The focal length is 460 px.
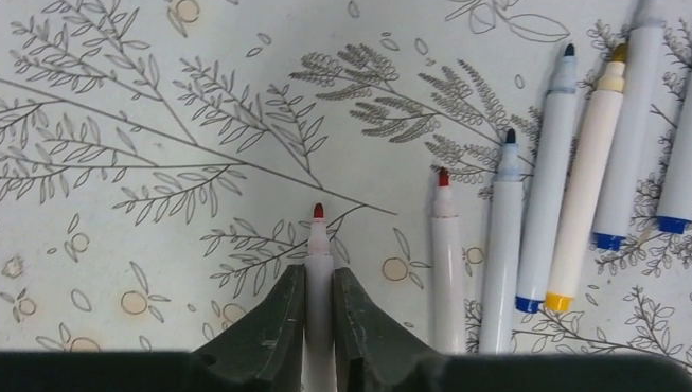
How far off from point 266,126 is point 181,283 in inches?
2.33

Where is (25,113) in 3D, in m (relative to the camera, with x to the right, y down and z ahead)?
(-0.103, -0.027, 0.143)

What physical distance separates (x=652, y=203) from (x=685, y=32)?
0.186 ft

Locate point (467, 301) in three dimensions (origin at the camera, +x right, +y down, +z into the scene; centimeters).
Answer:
(4.1, 3.6, 15.7)

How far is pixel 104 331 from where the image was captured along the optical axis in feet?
0.48

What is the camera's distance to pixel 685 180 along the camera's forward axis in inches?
6.05

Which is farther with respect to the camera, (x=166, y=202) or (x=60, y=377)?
(x=166, y=202)

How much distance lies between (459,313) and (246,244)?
2.91 inches

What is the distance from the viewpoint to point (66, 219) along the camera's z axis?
0.14 m

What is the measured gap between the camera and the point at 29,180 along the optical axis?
14.3cm

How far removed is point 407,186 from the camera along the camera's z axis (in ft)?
0.51

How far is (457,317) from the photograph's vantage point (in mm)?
151

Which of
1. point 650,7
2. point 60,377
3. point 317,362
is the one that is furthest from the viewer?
point 650,7

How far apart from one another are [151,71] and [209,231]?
55mm

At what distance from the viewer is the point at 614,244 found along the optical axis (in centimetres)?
15.2

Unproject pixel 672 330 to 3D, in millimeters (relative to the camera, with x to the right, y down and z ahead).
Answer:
(115, 47, 164)

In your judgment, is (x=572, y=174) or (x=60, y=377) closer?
(x=60, y=377)

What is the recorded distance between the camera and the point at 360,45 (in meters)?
0.15

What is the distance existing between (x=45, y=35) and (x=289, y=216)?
97mm

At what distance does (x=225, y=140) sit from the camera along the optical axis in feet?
0.49

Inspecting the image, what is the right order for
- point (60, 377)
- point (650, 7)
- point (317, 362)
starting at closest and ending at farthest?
1. point (60, 377)
2. point (317, 362)
3. point (650, 7)

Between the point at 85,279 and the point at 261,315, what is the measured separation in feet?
0.27

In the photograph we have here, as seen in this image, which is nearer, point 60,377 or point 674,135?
point 60,377
